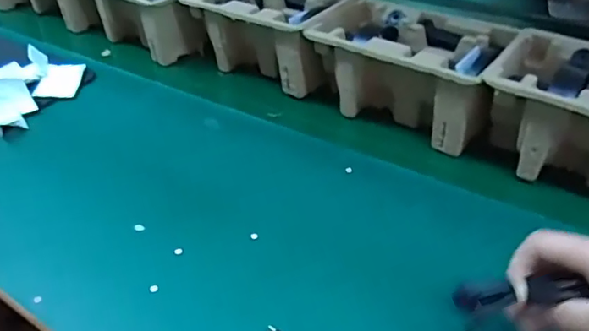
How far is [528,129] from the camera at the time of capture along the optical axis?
543 millimetres

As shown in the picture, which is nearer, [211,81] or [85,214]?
[85,214]

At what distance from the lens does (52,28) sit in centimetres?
100.2

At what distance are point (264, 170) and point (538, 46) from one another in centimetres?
33.7

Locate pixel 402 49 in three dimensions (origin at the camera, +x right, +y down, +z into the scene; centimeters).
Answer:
(11.8, -12.8, 58.8)

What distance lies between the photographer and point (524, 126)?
0.546m

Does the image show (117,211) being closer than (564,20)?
Yes

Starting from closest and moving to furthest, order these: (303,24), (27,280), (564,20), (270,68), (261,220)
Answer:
(27,280) → (261,220) → (303,24) → (270,68) → (564,20)

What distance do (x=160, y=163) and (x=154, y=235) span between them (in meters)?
0.120

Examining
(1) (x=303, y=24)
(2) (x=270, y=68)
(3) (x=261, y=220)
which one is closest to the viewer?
(3) (x=261, y=220)

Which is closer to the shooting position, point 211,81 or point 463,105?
point 463,105

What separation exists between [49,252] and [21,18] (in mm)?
727

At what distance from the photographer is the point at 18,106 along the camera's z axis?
2.203 ft

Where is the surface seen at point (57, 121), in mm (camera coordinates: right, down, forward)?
(-316, -59, 686)

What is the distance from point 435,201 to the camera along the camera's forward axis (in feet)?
1.782

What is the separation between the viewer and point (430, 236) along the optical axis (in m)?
0.508

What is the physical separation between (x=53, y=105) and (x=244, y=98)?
10.31 inches

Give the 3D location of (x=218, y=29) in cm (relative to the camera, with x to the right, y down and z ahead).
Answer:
(-10.8, -19.4, 73.9)

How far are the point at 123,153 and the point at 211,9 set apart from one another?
0.234m

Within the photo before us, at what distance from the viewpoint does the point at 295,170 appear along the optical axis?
0.592 meters

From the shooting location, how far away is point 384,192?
0.558 meters

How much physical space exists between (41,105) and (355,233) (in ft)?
1.547

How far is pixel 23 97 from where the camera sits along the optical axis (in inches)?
26.99
